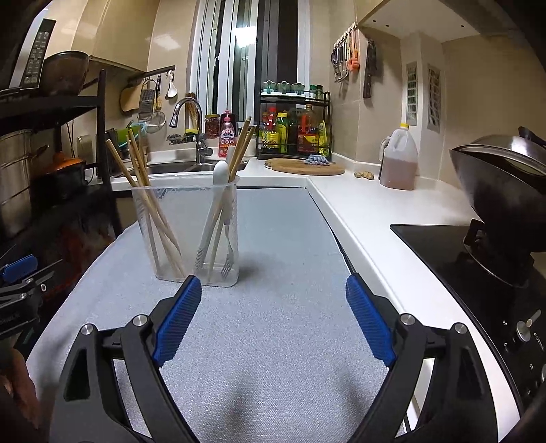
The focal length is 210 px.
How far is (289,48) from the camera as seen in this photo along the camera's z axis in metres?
1.010

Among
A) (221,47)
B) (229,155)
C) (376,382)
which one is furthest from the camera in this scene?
(221,47)

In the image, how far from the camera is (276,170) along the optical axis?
80.9 centimetres

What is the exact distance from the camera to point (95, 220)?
703mm

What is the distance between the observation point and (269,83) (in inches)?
37.28

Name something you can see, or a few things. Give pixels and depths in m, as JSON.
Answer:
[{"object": "glossy white spoon", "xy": [220, 177], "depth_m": 0.226}, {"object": "shiny metal fork", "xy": [227, 262], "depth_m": 0.285}]

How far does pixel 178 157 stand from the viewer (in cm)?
119.8

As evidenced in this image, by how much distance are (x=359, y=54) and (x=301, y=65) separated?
58.4 centimetres

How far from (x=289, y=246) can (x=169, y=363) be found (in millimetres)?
288

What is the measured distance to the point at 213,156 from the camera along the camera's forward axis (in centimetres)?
116.0

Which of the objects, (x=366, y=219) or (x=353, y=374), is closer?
(x=353, y=374)

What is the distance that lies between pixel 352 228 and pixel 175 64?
141.2 cm

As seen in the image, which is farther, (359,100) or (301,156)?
(301,156)

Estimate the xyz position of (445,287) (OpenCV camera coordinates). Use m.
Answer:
(0.234, 0.087, 0.201)

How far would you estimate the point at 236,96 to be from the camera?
1.173 meters

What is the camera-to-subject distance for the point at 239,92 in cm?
115.9

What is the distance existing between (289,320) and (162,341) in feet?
0.663

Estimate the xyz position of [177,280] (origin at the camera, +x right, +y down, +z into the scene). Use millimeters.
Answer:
(-149, 90, 295)
